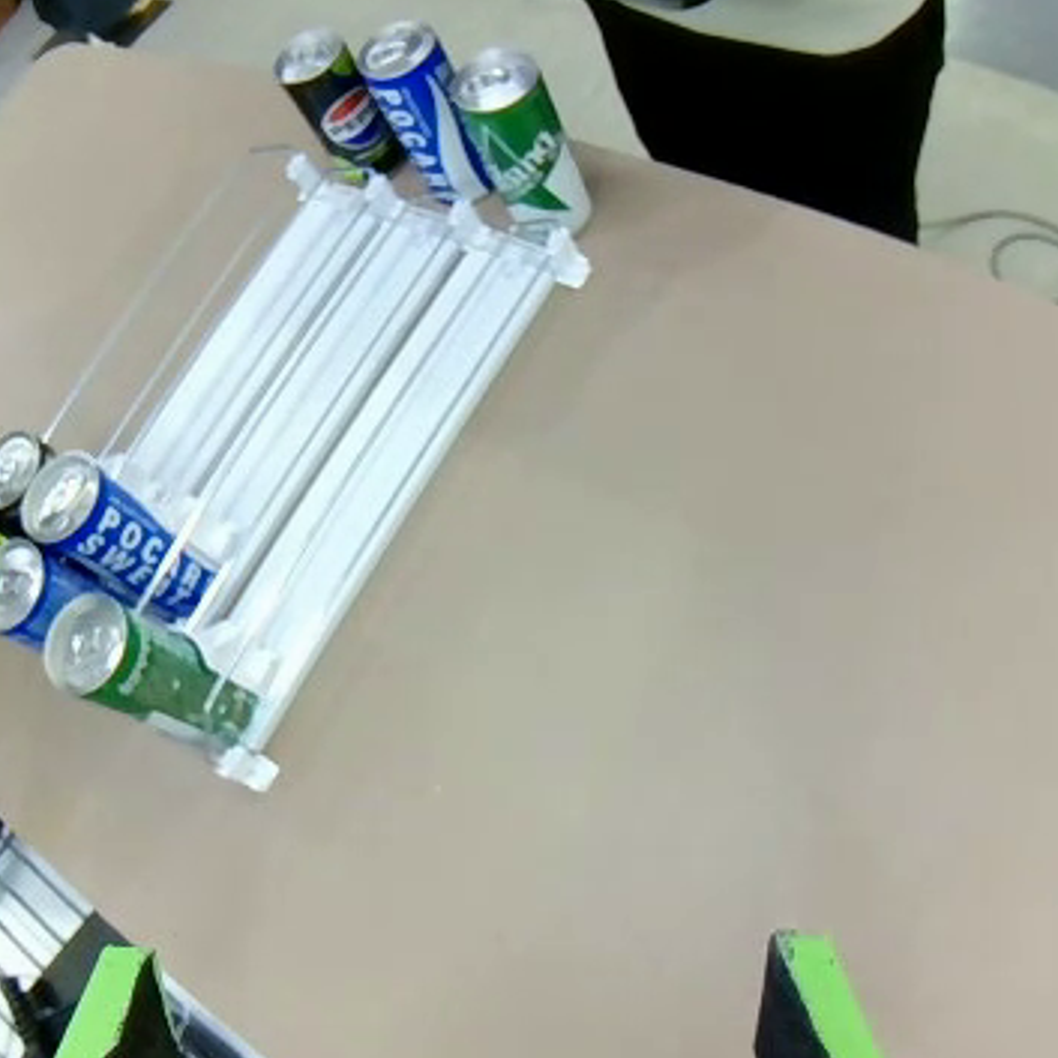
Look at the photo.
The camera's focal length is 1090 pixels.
Question: Measuring in pixels up from the bottom edge of the photo, is the green can seen at (112, 654) at a greater height than the black can seen at (319, 76)?
Answer: no

Question: If you cropped rows off the bottom of the photo one at a time, which of the black can seen at (319, 76) or the blue can seen at (19, 594) would disappear first?
Answer: the blue can

Question: Viewing this photo upside down, on which side of the black can seen at (319, 76) does the green can seen at (112, 654) appear: left or right?
Answer: right

Question: To group a napkin with the blue can seen at (19, 594), which side of the photo, left or right, should it be placed on?
Answer: left

Question: Which way does the black can seen at (319, 76) slide in the picture if it's pulled away from the green can seen at (112, 654), right or left?
Answer: right

